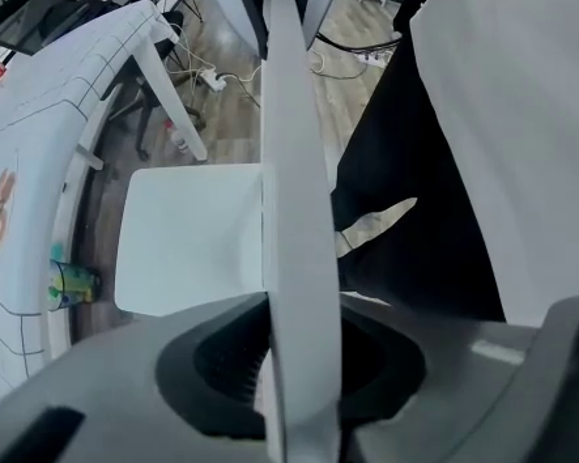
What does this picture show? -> It looks down past a pale vertical bar and gripper parts at a white seat, a table with a grid-lined cover, someone's dark-clothed legs, and a floor with cables on it.
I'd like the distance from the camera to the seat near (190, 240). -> About 43.3 cm
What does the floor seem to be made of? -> Wood or wood-look planks
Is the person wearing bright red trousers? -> No, they're black.
